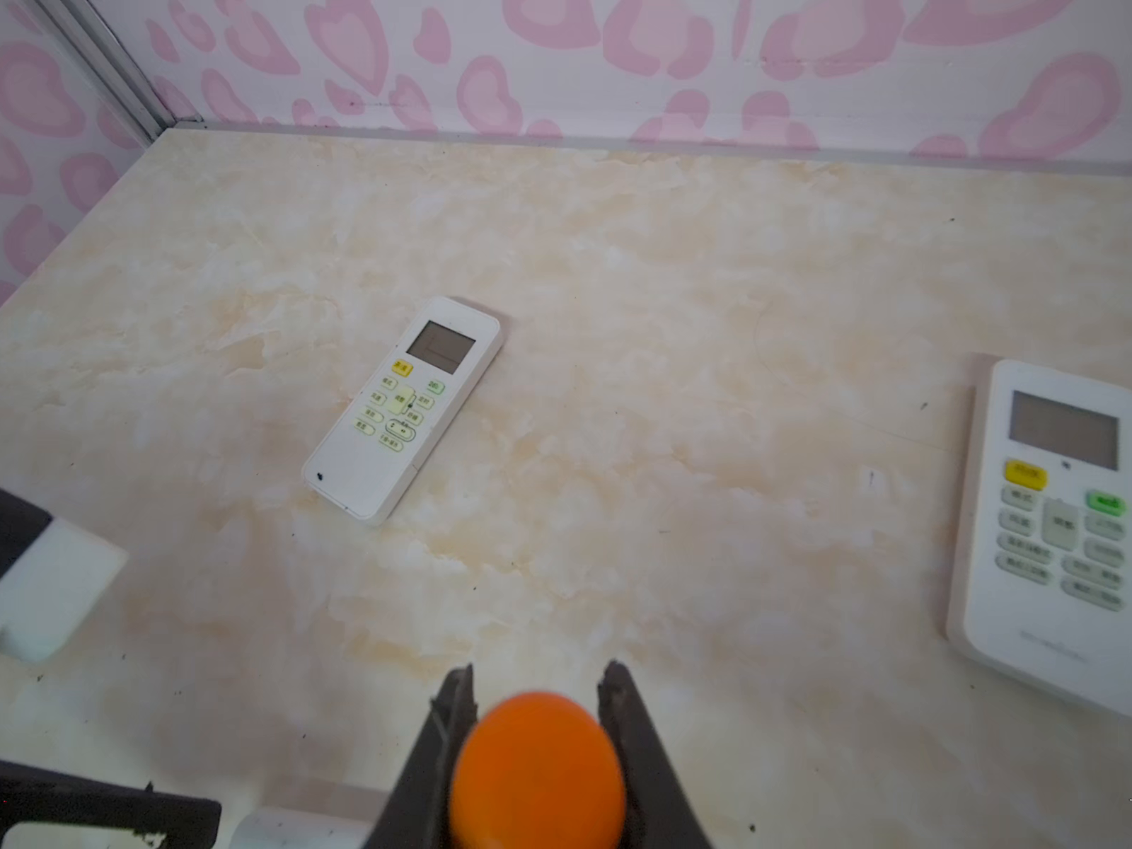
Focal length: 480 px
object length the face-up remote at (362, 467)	13.0 cm
